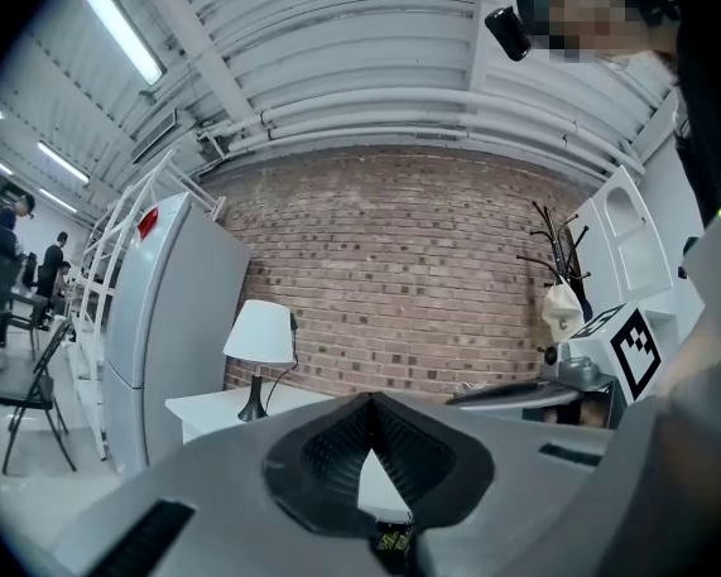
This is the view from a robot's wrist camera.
Which sits further from the lens, the lamp near (260, 335) or the point at (471, 279)?
=> point at (471, 279)
Find the real distance, not the image one, between the point at (268, 200) and the lamp near (260, 335). Report lengths in mm. A rough figure will do.
=> 1305
So how far is the point at (471, 279) from the point at (226, 190) in mm? A rough figure will do.
=> 2221
depth from camera for the point at (268, 200)
Report lengths in mm. A rough figure will do.
=> 1376
What is the depth value of the point at (208, 355) in mm? A rough figure will do.
=> 835
Please report the distance between the lens and the point at (217, 318). Report lengths in mm. A rough figure will do.
=> 905
